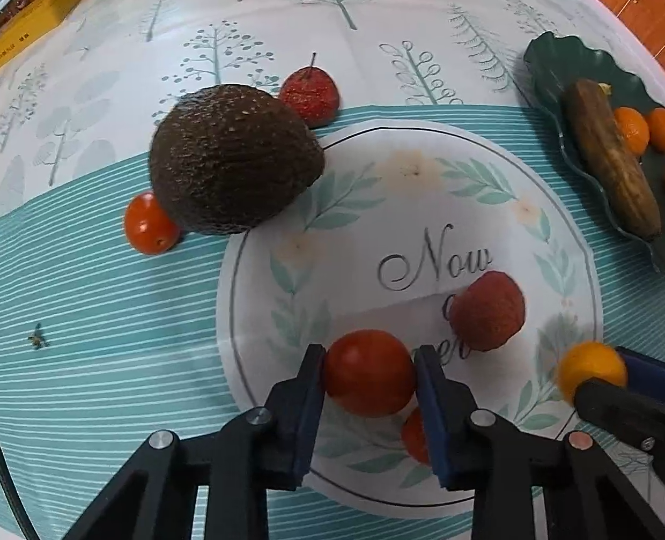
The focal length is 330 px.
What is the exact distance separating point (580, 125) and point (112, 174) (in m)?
0.292

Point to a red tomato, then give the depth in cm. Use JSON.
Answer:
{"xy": [367, 381], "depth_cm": 10.4}

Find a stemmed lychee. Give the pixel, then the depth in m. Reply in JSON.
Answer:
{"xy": [309, 94], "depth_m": 0.145}

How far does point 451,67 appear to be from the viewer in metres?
0.189

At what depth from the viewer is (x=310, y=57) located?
0.606ft

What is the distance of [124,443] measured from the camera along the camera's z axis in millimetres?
118

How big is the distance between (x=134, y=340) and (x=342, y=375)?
100 mm

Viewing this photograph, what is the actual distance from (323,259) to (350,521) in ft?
0.391

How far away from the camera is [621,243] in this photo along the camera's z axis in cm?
15.7

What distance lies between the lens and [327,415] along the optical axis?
0.418 ft

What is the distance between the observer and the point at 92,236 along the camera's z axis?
145 millimetres

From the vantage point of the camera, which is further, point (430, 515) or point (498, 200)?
point (498, 200)

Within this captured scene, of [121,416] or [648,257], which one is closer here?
[121,416]

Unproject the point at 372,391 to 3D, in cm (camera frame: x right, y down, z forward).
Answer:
(1.3, 4.1, 10.4)

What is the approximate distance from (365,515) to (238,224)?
13.2cm

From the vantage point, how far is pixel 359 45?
191mm

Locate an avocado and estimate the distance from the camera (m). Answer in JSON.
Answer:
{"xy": [233, 157], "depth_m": 0.099}

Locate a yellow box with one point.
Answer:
(19,34)

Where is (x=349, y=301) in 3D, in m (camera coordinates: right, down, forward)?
(0.007, 0.014, 0.141)

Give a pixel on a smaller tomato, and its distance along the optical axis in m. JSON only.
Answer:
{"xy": [413, 436], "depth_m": 0.112}

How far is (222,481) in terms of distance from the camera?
2.27 inches

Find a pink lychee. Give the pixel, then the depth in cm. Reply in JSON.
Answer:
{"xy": [486, 310], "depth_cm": 11.5}

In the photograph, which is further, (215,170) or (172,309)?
(172,309)
